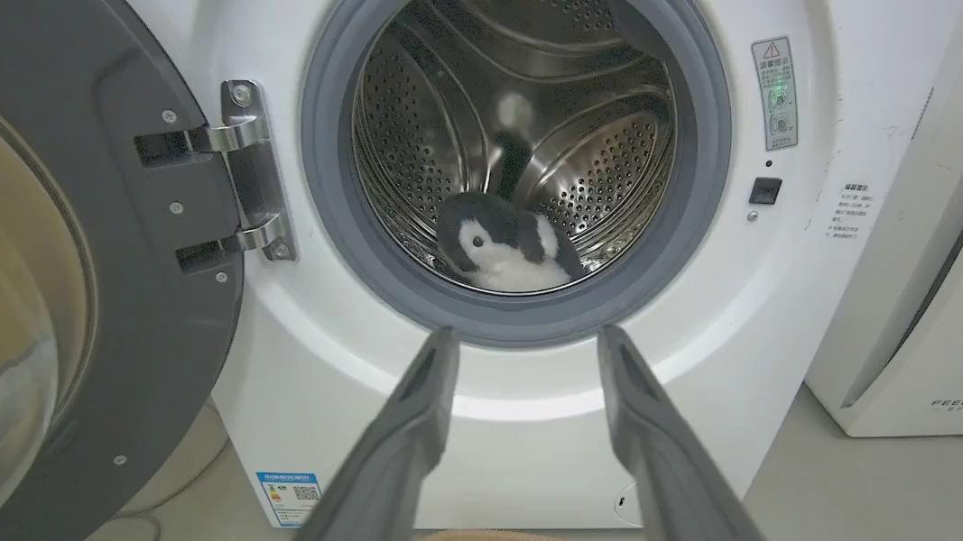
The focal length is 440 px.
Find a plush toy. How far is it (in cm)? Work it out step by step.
Pixel: (504, 252)
Endpoints: (436, 229), (583, 266)
Size in the image = √((583 − 436)² + (266 − 229)²) = 152 px
Real size ≈ 18.5 cm
Distance from the camera = focal length × real size ÷ size in the image = 440 × 18.5 ÷ 152 = 53.6 cm
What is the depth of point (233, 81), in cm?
31.1
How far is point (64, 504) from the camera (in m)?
0.29
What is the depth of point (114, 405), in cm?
29.8
